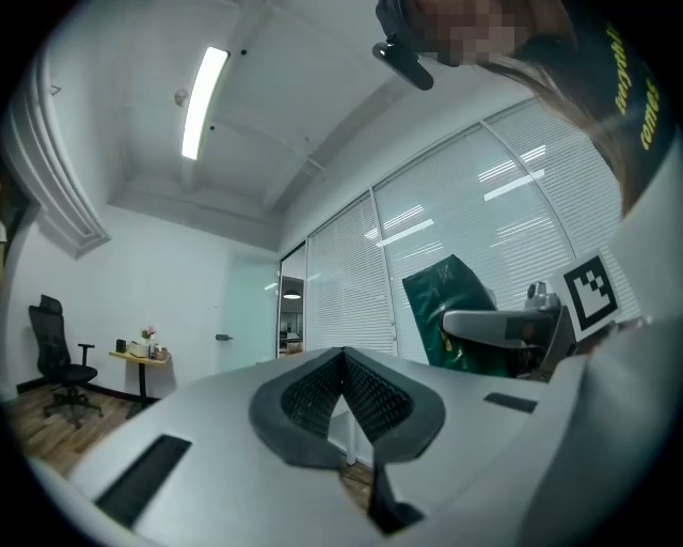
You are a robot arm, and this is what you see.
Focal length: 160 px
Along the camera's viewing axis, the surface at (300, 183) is 2.58 meters out.
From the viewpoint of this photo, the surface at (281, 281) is 2.71 meters away.
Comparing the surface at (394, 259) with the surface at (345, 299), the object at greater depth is the surface at (345, 299).
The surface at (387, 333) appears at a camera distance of 1.03 meters.
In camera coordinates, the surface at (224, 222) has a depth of 2.43 meters.
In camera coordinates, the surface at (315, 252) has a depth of 1.98 meters.
